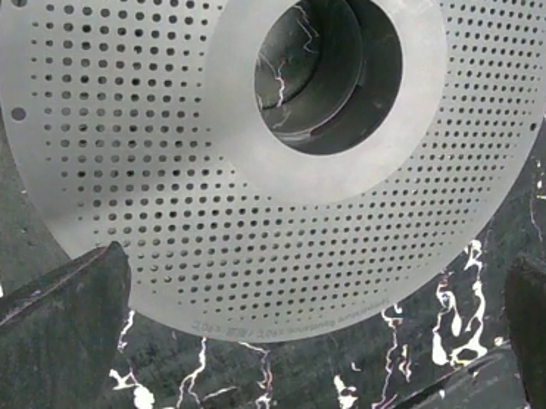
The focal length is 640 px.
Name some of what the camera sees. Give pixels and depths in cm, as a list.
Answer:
- grey perforated spool (152, 68): 18.5 cm

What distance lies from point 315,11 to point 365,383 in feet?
0.691

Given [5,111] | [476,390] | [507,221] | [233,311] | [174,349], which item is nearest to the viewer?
[5,111]

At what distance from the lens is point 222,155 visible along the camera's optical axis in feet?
0.659

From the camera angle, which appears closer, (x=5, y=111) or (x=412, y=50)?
(x=5, y=111)

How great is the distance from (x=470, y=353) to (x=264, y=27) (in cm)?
27.9

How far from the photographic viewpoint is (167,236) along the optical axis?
0.204 m

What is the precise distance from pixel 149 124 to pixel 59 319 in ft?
0.285

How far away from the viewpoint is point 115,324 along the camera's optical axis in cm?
14.4

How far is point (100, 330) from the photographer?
13.3 cm

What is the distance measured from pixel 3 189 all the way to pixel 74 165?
0.076 metres

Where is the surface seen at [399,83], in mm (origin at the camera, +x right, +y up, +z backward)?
(44, 42, -218)

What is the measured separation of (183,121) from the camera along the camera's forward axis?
19.2 centimetres

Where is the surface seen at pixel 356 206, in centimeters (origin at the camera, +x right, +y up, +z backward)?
(3.1, -0.1, -22.9)

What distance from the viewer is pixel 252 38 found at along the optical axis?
0.191m

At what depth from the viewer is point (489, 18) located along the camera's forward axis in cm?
22.0

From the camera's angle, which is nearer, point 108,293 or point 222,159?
point 108,293

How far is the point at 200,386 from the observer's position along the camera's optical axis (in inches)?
12.51
